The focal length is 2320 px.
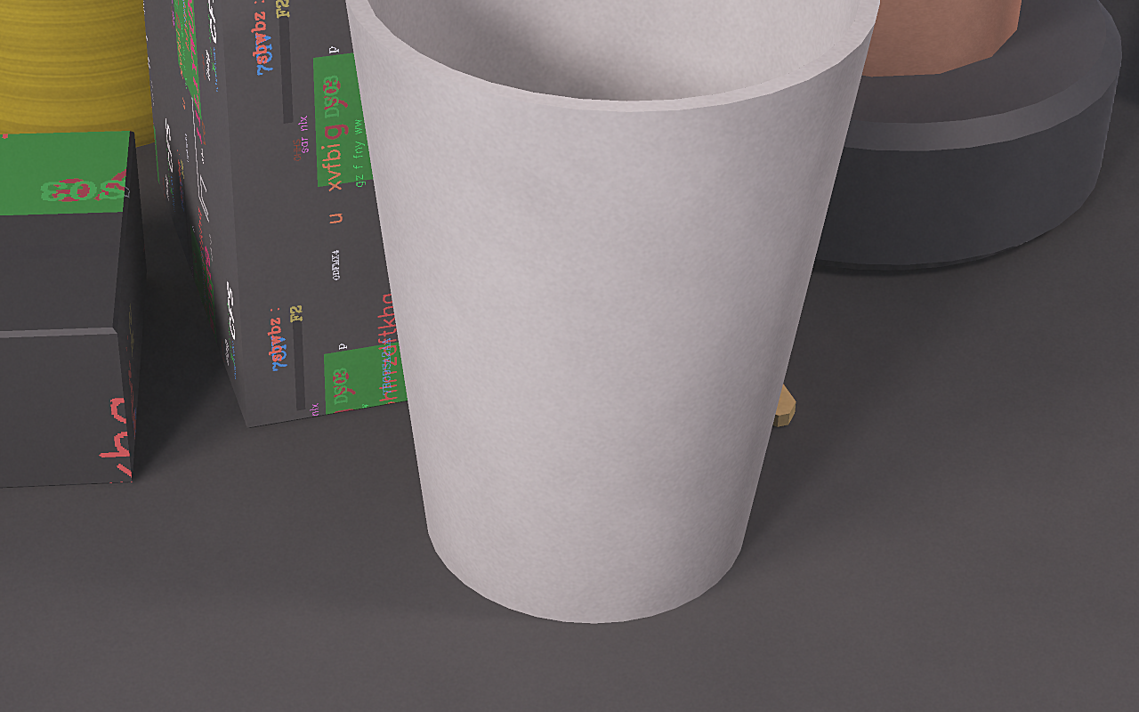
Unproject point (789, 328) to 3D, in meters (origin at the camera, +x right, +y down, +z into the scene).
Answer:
(0.035, -0.004, 0.369)

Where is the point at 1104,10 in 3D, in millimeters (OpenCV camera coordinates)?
(117, -76, 506)

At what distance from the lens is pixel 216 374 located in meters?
0.443

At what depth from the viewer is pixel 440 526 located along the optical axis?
1.294 ft

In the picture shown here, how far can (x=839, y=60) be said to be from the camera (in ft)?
1.089

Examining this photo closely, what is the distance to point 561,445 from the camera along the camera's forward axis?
36.2 cm

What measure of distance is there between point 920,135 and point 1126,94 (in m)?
0.106

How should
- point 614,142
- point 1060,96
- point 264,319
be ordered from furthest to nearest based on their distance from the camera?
1. point 1060,96
2. point 264,319
3. point 614,142

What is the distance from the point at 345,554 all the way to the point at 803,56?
0.116 metres

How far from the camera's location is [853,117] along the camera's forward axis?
46.1 cm

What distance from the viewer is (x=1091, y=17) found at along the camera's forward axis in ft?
1.639

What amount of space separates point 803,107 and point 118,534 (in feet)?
0.491

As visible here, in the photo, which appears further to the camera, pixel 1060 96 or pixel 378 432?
pixel 1060 96

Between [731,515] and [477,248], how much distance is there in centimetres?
7.5

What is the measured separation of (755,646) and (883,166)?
0.118 metres

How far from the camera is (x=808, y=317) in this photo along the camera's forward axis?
0.465 meters

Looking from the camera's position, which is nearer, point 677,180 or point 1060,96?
point 677,180

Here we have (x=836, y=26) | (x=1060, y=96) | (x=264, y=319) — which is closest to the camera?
(x=836, y=26)

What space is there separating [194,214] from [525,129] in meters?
0.145

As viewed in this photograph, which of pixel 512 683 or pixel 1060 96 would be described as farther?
pixel 1060 96

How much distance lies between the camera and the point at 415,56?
1.079 ft

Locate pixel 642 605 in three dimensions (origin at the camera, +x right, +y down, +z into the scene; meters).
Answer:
(0.012, 0.042, 0.389)

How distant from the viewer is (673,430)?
1.188ft
